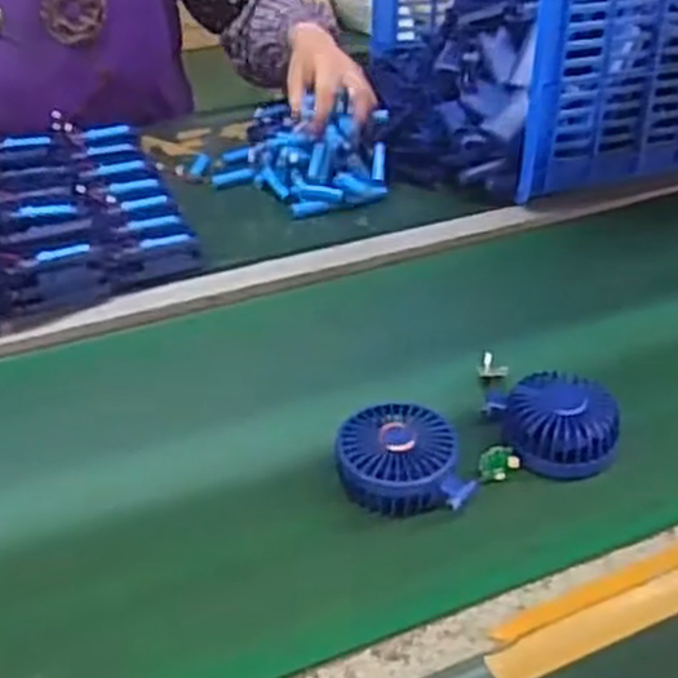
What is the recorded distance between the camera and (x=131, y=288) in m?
0.91

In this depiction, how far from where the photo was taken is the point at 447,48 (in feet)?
3.82

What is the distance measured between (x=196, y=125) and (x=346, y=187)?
30.0 centimetres

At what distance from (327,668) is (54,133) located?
74.8 cm

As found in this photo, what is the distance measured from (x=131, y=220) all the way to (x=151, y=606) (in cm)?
41.7

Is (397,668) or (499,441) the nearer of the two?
(397,668)

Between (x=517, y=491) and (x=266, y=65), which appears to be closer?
(x=517, y=491)

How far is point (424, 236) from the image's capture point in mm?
1000

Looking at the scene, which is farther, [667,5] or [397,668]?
[667,5]

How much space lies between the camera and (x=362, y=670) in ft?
1.96

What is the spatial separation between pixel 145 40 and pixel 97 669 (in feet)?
2.65

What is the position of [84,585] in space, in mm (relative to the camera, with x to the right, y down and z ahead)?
(-167, 161, 657)

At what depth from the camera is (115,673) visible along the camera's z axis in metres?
0.63

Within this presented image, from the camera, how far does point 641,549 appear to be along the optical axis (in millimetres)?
665

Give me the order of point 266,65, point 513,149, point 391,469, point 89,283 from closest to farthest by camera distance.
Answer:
point 391,469, point 89,283, point 513,149, point 266,65

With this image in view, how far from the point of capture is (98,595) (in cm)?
65.5

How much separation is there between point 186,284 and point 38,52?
1.168ft

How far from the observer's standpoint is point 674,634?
2.015 feet

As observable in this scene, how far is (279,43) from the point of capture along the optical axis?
44.79 inches

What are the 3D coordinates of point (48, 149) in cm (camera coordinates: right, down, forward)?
(-33.3, -21.8, 109.8)

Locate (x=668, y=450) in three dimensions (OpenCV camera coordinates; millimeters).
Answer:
(243, 81, 720)

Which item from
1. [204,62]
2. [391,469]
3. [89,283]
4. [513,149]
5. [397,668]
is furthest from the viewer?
[204,62]

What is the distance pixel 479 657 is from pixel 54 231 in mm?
544
